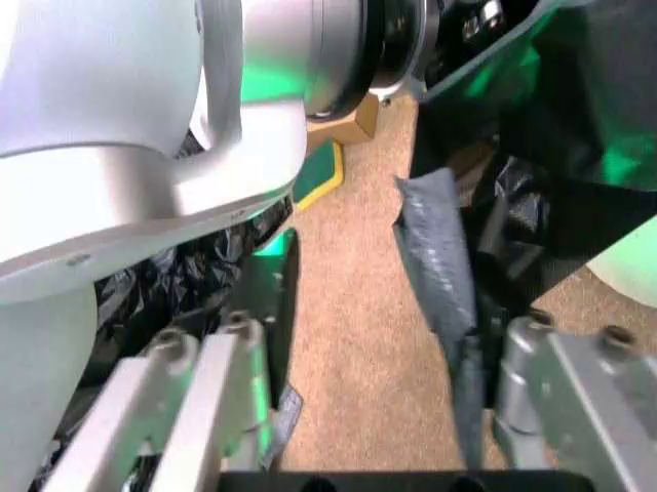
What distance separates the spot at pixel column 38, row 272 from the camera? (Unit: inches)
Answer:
I'd say 3.2 inches.
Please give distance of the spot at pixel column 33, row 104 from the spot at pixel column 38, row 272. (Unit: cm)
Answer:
3.2 centimeters or so.
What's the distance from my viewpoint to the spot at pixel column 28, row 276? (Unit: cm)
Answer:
Approximately 8.1 centimeters.
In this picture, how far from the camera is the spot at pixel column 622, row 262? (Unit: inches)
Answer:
Roughly 13.3 inches from the viewpoint.
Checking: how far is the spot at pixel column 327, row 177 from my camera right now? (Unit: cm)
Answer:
I'd say 62.1 centimeters.
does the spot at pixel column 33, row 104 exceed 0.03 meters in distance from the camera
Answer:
yes
